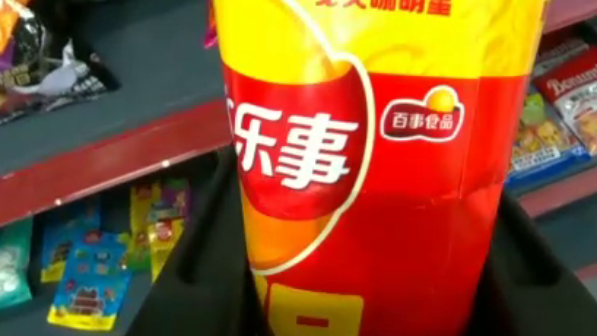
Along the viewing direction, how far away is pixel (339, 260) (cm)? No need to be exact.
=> Roughly 7 cm.
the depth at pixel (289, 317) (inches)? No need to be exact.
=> I'd say 3 in.
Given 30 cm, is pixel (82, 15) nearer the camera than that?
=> Nope
